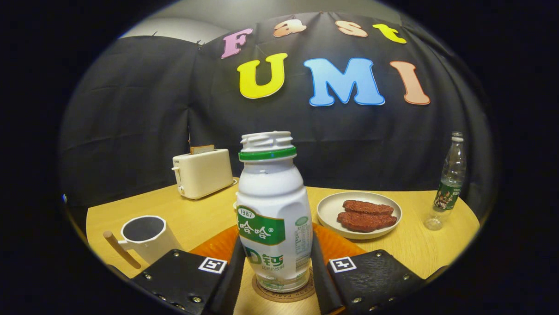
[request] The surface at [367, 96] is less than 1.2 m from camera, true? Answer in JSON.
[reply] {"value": true}
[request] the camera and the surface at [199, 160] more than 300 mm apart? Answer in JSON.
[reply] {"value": true}
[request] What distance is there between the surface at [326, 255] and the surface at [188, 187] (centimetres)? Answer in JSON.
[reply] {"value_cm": 54.4}
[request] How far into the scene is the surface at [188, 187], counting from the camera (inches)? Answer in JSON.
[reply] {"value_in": 18.8}
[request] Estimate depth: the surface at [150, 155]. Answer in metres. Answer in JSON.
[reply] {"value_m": 0.811}
